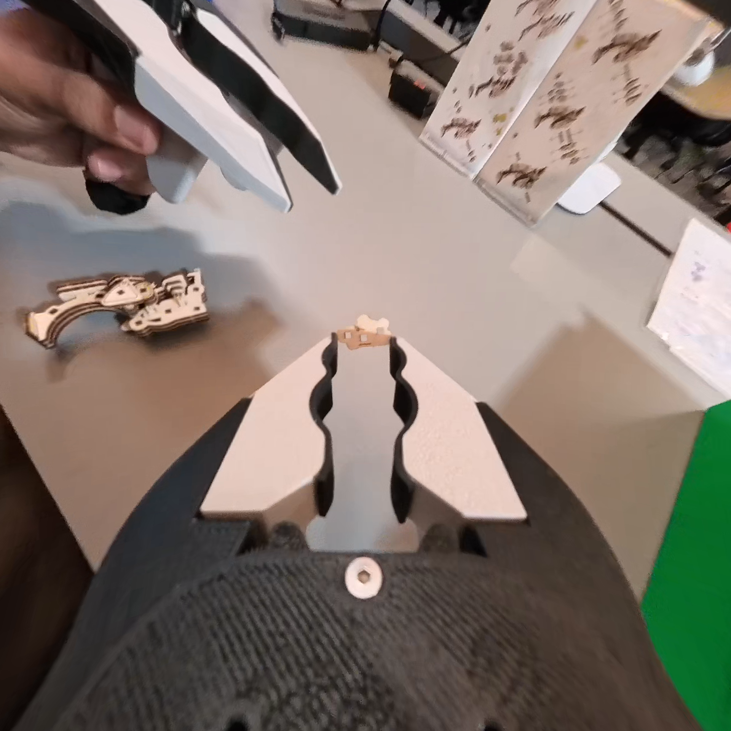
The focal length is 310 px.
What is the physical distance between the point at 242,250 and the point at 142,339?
0.320 feet

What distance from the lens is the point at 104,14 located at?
104mm

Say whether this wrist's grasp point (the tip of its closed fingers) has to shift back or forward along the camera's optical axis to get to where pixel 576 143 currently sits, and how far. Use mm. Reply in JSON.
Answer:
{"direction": "forward", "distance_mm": 136}

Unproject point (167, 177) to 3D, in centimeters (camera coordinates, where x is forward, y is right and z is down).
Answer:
(14.5, -9.3, -8.8)

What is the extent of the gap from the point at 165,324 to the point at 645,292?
44.9 cm

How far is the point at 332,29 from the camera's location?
1.375ft

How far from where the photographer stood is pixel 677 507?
0.702ft

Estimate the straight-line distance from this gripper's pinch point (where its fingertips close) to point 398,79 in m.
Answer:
0.411

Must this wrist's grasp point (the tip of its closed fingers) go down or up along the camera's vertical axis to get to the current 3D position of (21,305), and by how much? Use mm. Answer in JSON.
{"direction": "up", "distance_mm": 22}

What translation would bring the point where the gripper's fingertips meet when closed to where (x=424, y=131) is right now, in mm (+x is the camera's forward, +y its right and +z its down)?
(210, 70, -263)

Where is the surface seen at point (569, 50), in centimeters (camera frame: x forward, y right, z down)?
(27.4, 18.2, -28.2)

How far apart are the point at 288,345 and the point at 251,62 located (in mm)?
148

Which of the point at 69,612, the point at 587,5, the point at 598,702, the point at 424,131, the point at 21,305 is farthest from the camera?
the point at 424,131

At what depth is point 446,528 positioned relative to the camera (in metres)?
0.060

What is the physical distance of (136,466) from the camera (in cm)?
16.0

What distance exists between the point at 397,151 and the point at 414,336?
24.8cm

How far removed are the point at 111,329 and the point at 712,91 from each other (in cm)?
49.3

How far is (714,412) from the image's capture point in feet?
0.842

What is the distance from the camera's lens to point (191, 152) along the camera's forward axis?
5.20 inches

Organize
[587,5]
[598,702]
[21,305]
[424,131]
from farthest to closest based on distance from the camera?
[424,131], [587,5], [21,305], [598,702]

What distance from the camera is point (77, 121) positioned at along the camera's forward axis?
5.27 inches

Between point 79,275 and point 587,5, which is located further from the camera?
point 587,5

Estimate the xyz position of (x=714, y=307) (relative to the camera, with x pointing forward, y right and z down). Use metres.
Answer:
(0.346, 0.393, -0.065)

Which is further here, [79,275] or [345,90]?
[345,90]

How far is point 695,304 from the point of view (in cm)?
34.1

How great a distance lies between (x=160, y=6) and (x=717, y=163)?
168.40 inches

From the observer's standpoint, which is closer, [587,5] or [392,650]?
[392,650]
